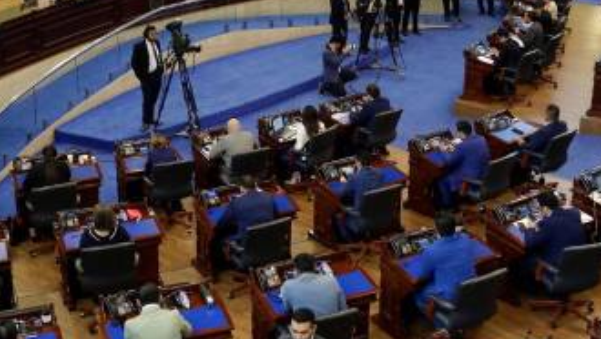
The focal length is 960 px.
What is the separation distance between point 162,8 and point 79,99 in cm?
250

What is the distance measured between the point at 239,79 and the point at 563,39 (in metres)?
6.17

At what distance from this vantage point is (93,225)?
27.5 ft

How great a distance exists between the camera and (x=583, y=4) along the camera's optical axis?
21.1 m

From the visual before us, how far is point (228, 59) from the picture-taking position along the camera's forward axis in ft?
56.3

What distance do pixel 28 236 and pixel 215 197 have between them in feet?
7.37

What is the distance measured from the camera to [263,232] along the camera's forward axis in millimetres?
8882

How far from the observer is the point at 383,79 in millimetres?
16145

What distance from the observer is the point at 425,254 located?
7.99m

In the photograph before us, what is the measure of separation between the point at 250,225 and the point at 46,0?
26.8 feet

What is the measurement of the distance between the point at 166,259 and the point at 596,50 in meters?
10.2

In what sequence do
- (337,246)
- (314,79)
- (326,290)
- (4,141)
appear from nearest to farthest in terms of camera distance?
(326,290), (337,246), (4,141), (314,79)

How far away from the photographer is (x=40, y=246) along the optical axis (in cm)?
1028

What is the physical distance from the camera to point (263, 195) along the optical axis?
356 inches

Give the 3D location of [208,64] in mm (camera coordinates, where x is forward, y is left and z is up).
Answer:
(16841, 1589, 1823)

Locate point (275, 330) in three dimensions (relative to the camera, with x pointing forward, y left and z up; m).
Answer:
(7.77, 0.19, -1.28)

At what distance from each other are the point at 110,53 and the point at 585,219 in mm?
9757

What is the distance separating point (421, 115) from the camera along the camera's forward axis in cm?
1440

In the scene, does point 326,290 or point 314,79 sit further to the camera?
point 314,79

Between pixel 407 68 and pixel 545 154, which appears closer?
pixel 545 154

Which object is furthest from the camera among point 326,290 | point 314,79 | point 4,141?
point 314,79

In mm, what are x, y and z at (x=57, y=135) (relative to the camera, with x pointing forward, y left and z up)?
(13924, 3429, 484)

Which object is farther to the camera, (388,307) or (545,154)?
(545,154)
